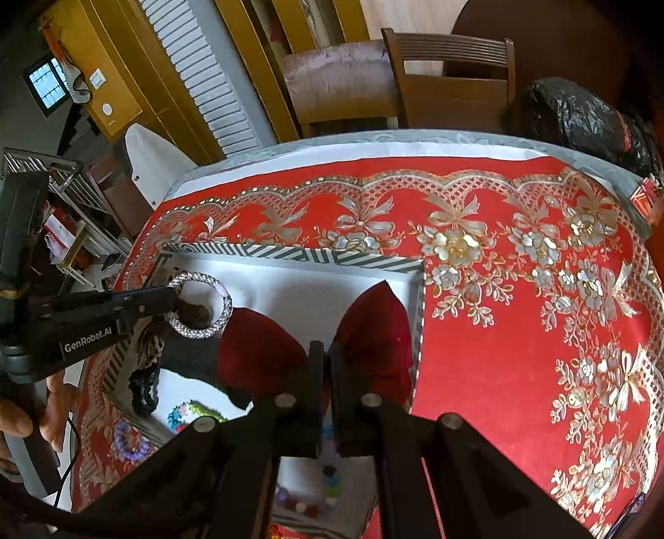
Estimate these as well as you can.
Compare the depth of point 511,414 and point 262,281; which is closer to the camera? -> point 511,414
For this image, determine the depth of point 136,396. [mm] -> 214
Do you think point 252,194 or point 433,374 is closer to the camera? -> point 433,374
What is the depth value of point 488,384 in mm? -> 167
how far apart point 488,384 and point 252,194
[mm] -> 389
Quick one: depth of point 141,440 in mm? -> 190
